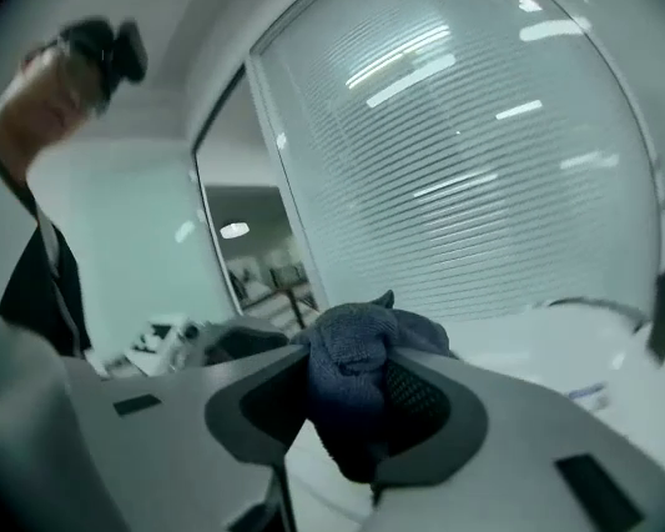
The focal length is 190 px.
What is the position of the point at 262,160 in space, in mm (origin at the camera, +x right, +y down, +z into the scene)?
(-808, -1173, 1901)

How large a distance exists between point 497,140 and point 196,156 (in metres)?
1.934

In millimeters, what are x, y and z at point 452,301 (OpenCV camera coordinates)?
(316, 99, 440)

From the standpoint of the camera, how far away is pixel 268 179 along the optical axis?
197.4cm

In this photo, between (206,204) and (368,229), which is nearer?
(368,229)

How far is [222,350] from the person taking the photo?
0.714 feet

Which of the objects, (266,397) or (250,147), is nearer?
(266,397)

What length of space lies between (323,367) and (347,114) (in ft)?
2.185

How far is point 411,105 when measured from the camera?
1.254 ft

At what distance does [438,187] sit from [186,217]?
155.4cm

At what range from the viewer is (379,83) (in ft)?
1.331

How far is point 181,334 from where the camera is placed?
0.627 ft

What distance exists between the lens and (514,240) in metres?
0.324

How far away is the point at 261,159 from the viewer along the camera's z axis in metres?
1.889

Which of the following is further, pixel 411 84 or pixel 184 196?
pixel 184 196

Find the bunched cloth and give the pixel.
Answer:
(351, 365)

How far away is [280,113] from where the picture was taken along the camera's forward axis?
642 millimetres

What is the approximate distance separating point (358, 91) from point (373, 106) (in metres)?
0.084
